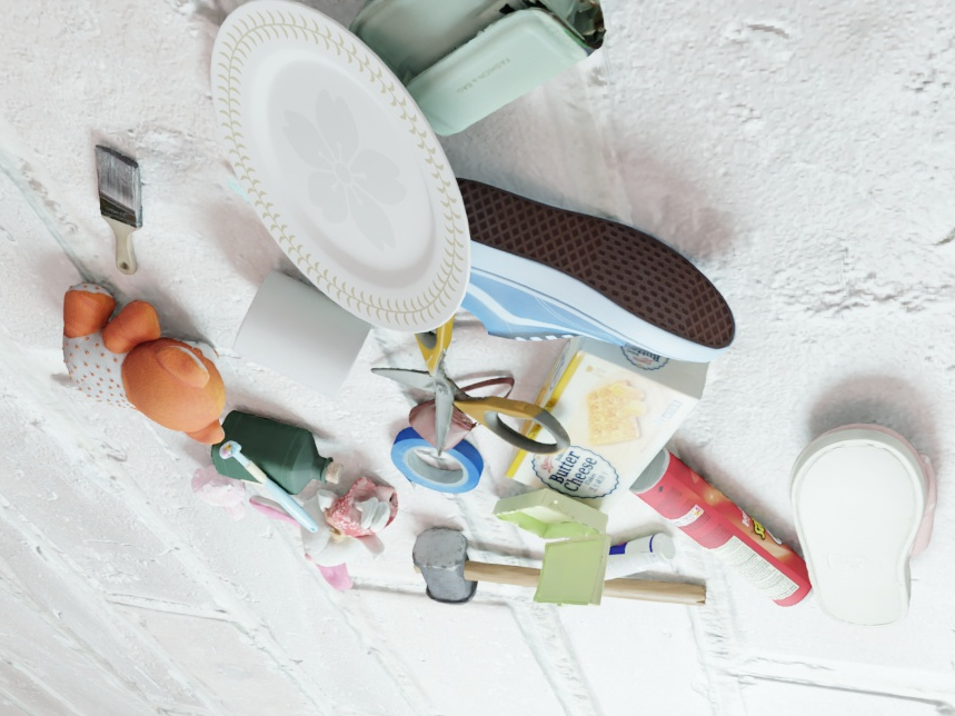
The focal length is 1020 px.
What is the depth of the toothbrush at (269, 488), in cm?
104.5
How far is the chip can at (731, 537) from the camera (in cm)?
94.8
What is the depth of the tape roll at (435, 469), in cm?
103.0
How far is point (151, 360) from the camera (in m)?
0.945
